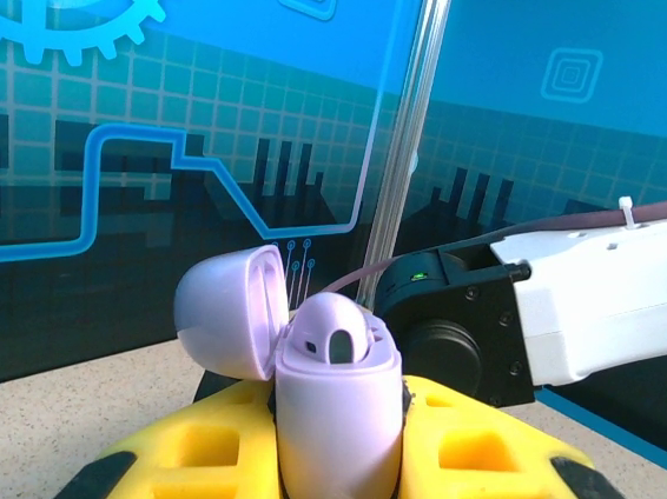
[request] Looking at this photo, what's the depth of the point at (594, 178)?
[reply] About 0.668 m.
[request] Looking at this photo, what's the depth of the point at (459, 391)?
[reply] About 0.177 m.
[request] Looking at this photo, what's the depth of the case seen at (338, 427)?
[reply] About 0.064 m.
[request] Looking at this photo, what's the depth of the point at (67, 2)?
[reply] About 0.440 m.
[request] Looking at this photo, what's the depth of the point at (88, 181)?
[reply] About 0.509 m.
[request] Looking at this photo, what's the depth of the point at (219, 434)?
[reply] About 0.069 m.
